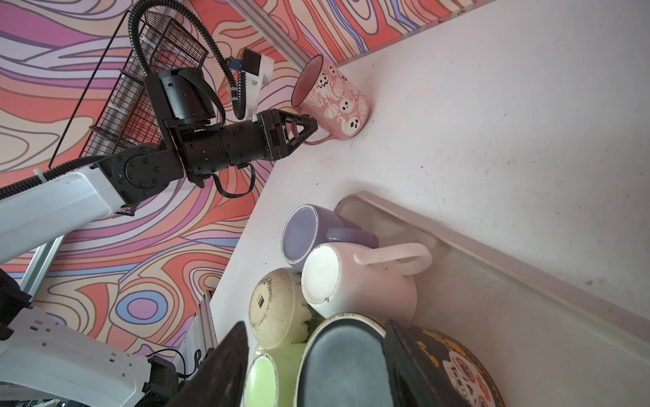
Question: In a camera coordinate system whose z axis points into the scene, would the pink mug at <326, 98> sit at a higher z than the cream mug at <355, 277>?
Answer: yes

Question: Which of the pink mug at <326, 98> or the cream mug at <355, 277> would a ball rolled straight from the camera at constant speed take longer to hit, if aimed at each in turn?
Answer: the pink mug

